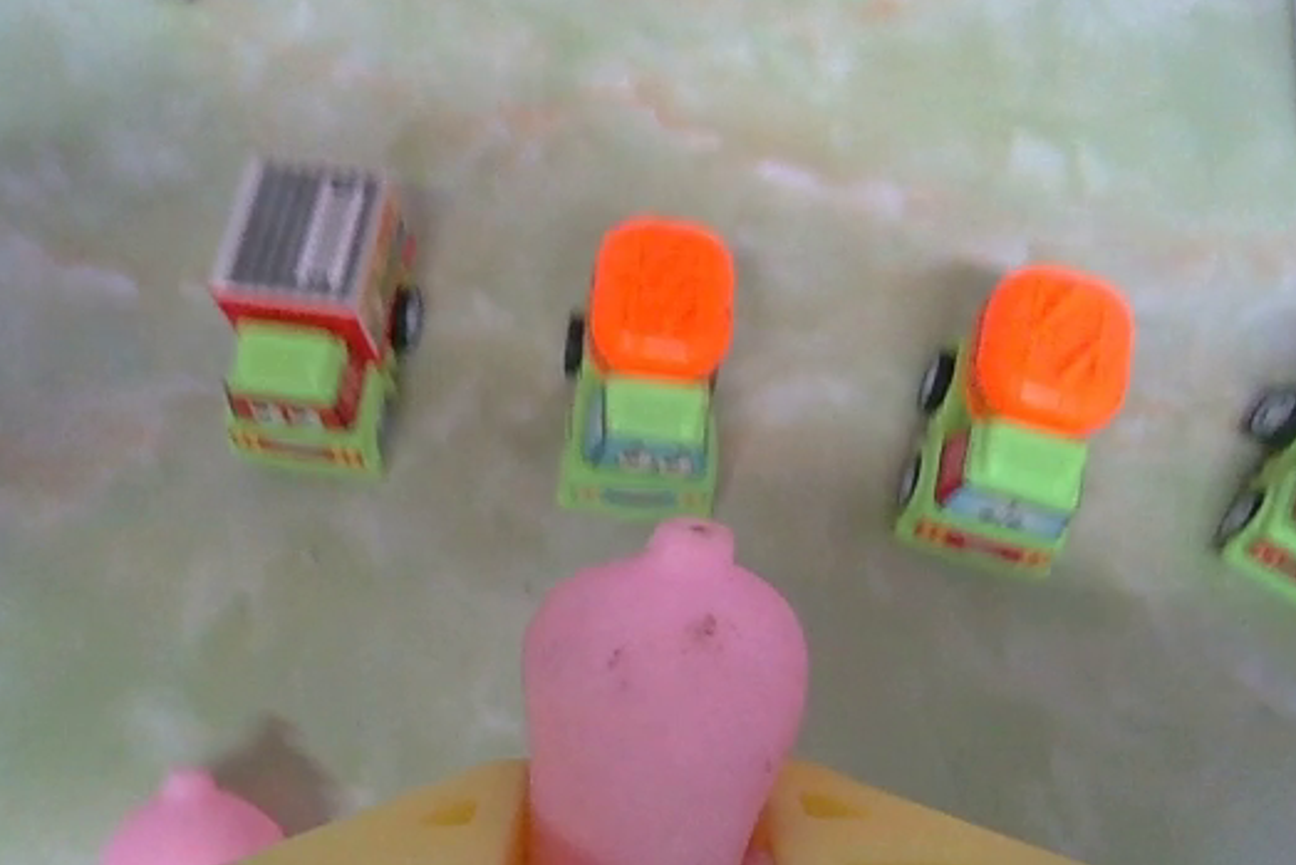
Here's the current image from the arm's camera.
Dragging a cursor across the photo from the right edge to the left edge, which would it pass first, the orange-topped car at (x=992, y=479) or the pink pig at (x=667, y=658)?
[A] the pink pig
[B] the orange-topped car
B

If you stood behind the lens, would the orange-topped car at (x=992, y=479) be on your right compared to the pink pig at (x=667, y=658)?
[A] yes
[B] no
A

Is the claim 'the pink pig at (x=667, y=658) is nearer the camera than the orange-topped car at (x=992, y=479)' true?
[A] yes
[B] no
A

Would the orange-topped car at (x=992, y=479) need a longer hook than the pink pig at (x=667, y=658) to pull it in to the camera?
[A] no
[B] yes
B

